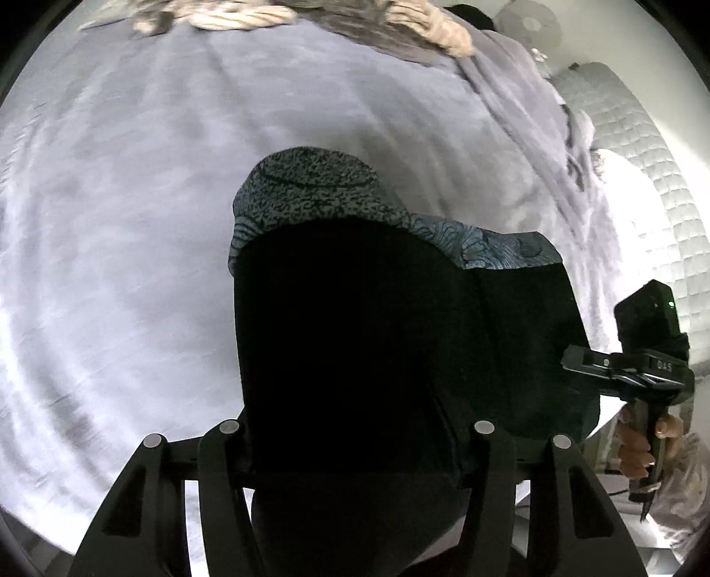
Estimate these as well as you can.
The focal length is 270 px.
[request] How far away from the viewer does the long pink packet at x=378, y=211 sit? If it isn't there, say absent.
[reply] absent
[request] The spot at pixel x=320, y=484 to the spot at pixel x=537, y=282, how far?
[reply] Straight line: 0.224 metres.
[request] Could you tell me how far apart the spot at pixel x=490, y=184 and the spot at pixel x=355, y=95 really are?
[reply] Around 0.256 metres, point to point.
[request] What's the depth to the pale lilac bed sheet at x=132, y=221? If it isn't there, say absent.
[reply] The camera is 0.159 metres from the pale lilac bed sheet at x=132, y=221.
